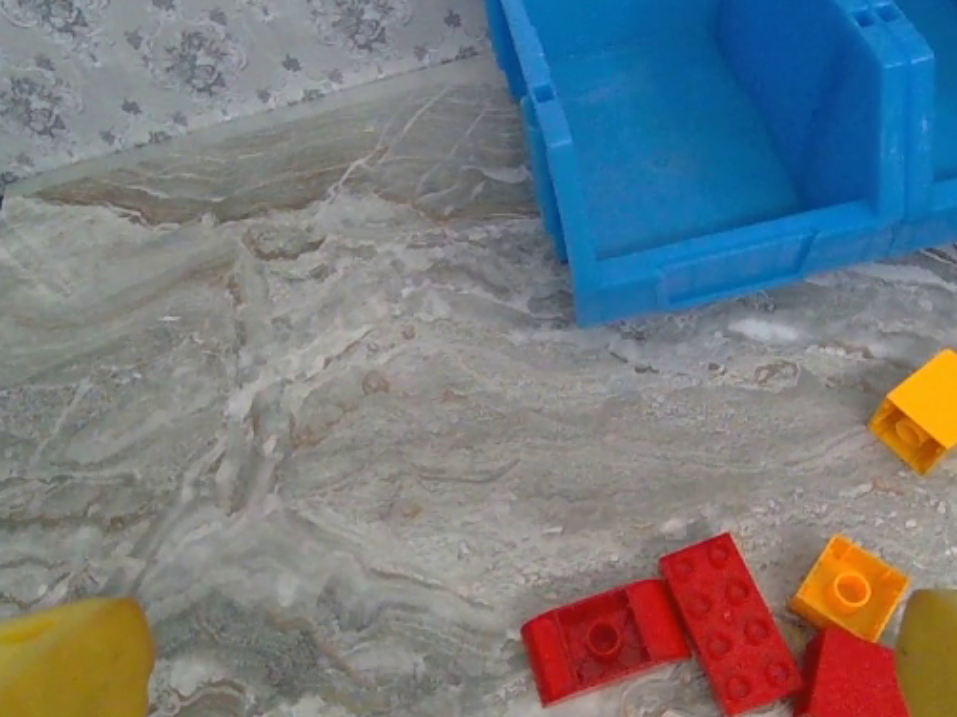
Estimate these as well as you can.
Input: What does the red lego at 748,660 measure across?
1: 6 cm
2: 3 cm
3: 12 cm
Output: 2
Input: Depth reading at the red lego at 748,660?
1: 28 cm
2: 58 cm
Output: 1
